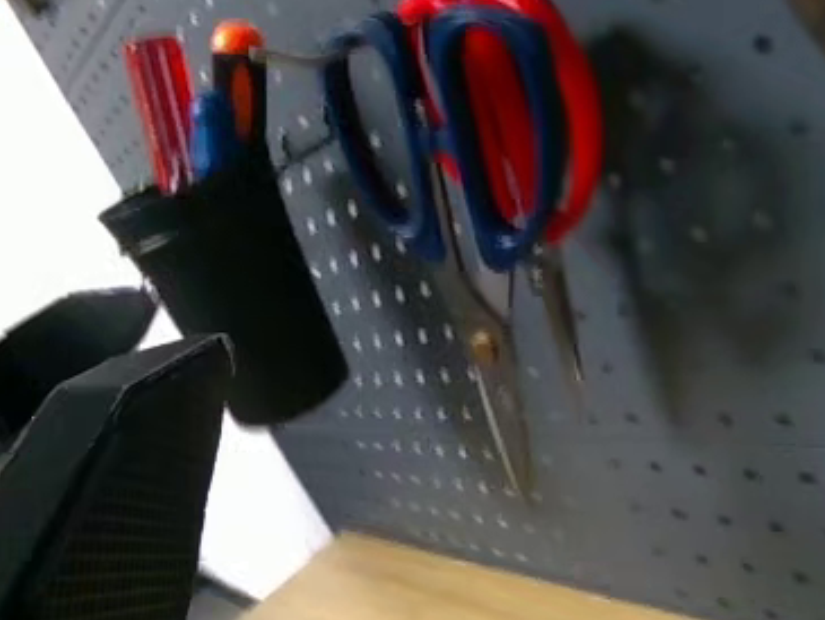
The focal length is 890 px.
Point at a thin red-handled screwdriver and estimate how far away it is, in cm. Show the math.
Location: (157, 102)
Edge pixels: (150, 37), (182, 186)
Size in the image = √((182 - 150)² + (186 - 37)²) = 152 px
Physical size ≈ 6.1 cm
Depth = focal length × physical size / size in the image = 890 × 6.1 / 152 = 35.7 cm
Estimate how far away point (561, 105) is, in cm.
24.4
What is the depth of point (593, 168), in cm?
25.6
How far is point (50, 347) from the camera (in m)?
0.252
